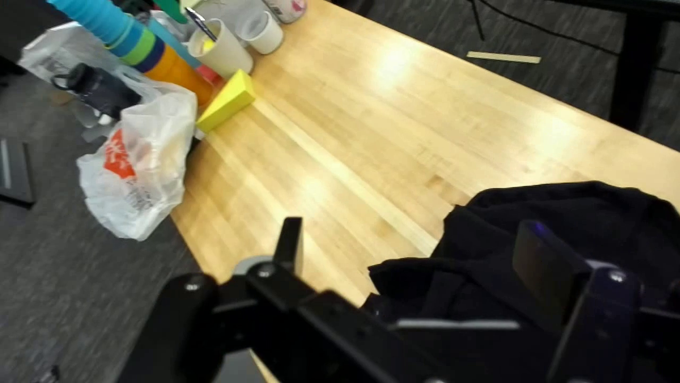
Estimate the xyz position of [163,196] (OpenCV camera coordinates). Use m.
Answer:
(-0.349, 0.010, 0.767)

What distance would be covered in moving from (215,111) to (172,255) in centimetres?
149.6

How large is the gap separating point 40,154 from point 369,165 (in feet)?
12.10

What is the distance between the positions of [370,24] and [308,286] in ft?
2.51

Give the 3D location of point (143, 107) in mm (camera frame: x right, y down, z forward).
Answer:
(-397, -170, 784)

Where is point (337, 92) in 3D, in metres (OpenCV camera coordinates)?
(-0.006, -0.192, 0.758)

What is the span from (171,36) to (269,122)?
0.31 m

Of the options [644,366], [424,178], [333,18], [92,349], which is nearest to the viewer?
[644,366]

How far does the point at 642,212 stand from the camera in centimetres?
42.9

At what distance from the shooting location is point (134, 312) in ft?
6.88

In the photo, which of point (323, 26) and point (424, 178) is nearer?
point (424, 178)

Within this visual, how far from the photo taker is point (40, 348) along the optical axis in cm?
238.0

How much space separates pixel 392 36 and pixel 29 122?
414.2cm

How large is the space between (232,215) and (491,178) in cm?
49.1

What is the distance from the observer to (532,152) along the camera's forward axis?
0.54 metres

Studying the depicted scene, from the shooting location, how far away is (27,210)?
3.05 metres

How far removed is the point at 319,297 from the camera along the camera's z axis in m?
0.10

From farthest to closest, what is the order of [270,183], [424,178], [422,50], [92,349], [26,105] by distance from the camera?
[26,105], [92,349], [270,183], [422,50], [424,178]

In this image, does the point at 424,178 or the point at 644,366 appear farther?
the point at 424,178

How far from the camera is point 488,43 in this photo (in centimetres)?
166.5

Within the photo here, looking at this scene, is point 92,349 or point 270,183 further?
point 92,349

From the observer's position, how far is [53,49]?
2.745 ft

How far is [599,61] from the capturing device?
1422 mm
